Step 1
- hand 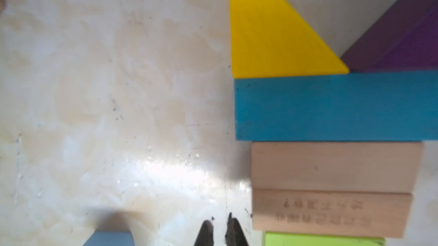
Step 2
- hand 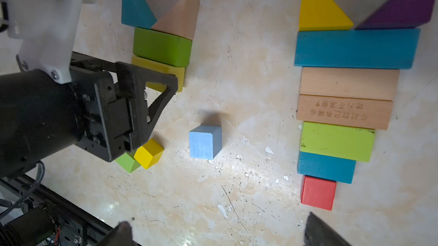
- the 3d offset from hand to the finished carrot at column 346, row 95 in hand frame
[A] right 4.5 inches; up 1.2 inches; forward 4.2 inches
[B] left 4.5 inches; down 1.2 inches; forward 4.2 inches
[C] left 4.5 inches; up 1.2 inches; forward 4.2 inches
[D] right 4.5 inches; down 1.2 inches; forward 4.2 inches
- [A] right 4.5 inches; up 1.2 inches; forward 4.2 inches
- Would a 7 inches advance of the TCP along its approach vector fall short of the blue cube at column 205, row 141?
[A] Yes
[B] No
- [B] No
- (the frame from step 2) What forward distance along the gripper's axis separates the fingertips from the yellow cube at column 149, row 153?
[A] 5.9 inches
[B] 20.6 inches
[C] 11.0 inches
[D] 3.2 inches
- [A] 5.9 inches
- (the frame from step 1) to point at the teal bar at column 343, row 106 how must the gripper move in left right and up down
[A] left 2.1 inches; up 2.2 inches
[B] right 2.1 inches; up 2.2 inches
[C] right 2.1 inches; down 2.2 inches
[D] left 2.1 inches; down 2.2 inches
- [B] right 2.1 inches; up 2.2 inches
